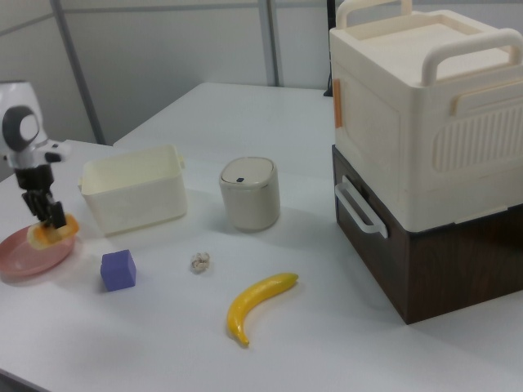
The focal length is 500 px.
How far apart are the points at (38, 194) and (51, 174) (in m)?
0.053
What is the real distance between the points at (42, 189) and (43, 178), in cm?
2.4
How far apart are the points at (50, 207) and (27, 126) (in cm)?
19.8
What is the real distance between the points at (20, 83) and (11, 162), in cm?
16.9
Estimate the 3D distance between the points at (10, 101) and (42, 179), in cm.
18.9
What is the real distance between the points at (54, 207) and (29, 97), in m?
0.239
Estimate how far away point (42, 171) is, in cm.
107.6
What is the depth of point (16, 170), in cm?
107.5
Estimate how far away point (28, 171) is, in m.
1.062
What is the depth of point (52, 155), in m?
1.056
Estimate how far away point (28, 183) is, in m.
1.070
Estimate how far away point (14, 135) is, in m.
0.937
